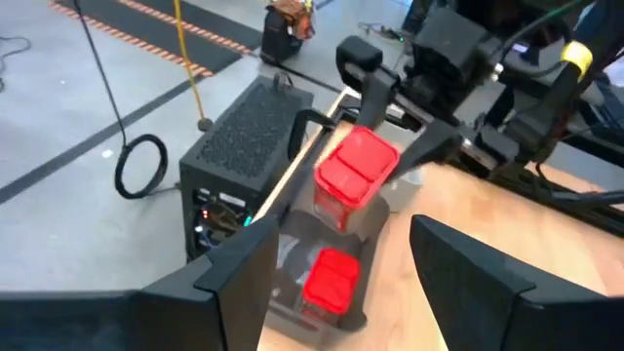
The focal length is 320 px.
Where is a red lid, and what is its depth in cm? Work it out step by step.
Pixel: (330, 286)
Opposite edges: (311, 271), (354, 290)
Apparent span = sqrt((354 - 311)^2 + (290 - 271)^2) = 47 px
Physical span ≈ 4.7 cm
Distance from the camera = focal length * physical span / apparent span = 320 * 4.7 / 47 = 32.0 cm
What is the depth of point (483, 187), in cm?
65.0
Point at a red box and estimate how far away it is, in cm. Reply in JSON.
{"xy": [352, 174], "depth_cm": 24.7}
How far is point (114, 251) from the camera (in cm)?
120.4
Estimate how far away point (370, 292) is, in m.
0.41
